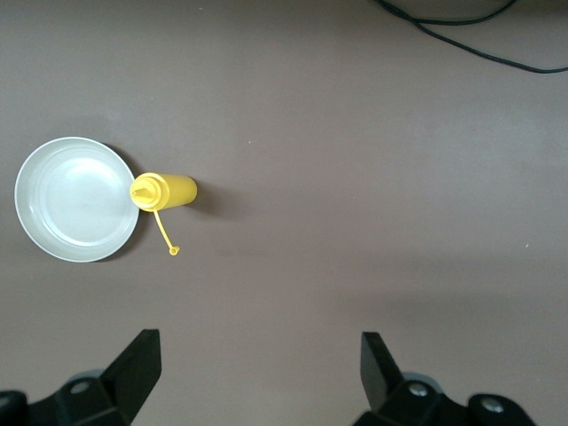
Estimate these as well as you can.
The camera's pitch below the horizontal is 84°.
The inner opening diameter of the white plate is 18.4 centimeters.
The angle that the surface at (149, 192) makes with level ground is 25°.
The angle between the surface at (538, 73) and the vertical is 90°.
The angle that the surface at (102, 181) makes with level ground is 2°.
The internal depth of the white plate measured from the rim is 1.9 centimeters.
